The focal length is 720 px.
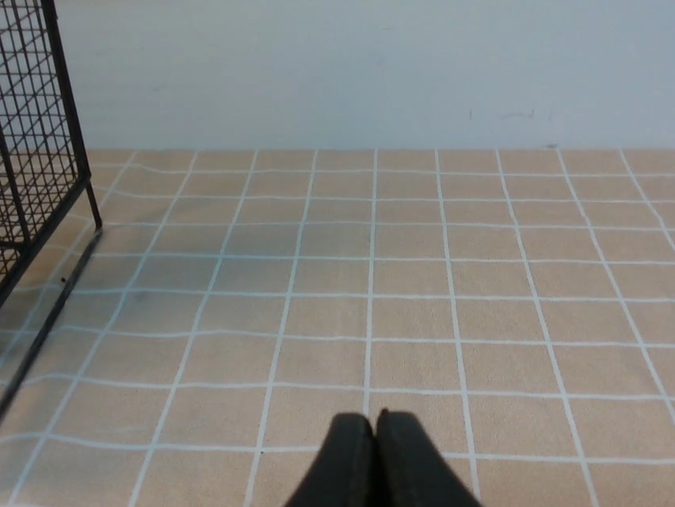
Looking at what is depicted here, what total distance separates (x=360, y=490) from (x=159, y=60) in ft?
1.69

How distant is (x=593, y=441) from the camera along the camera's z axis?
12.85 inches

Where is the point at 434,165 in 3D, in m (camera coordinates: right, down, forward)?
(0.077, -0.069, 0.568)

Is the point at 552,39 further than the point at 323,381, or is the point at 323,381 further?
the point at 552,39

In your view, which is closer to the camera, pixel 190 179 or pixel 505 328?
pixel 505 328

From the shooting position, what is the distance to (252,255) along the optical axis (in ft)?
1.52

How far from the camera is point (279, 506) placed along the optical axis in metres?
0.30

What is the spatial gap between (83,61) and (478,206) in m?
0.32

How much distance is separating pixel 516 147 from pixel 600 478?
33.2 cm

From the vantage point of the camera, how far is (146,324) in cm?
40.6

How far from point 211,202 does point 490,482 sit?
0.30m

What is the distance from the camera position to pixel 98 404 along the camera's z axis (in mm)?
353

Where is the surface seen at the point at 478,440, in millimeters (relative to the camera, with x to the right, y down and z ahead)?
(65, 86, 328)

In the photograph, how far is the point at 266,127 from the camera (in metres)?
0.58

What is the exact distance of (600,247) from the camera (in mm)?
465

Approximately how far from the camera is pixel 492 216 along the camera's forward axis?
1.645ft

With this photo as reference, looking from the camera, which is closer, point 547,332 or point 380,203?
point 547,332

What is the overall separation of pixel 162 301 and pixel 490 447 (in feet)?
0.68

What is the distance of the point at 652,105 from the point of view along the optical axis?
0.56 meters

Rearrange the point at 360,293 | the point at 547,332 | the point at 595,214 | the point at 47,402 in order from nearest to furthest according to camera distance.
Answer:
the point at 47,402
the point at 547,332
the point at 360,293
the point at 595,214

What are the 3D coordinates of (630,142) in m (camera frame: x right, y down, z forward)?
(0.234, -0.088, 0.575)

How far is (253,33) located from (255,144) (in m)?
0.09

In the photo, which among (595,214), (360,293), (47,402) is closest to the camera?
(47,402)
